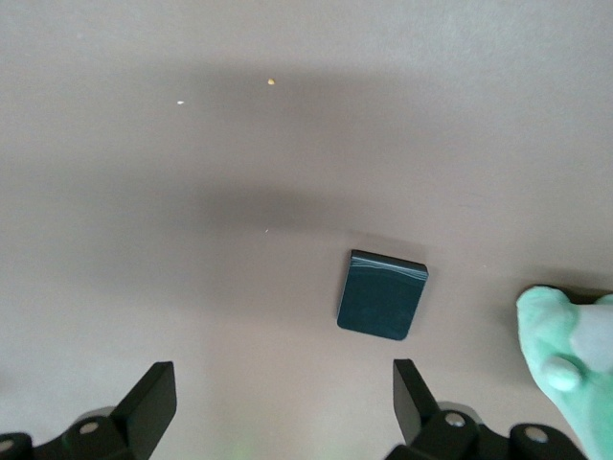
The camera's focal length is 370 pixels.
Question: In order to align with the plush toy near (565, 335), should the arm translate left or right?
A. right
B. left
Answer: A. right

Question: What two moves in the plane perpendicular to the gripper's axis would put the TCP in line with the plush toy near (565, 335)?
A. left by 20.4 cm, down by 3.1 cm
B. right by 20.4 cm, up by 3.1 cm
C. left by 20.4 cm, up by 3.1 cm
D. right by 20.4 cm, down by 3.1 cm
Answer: D. right by 20.4 cm, down by 3.1 cm

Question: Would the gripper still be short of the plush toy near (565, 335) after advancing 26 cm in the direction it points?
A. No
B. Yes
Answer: A. No

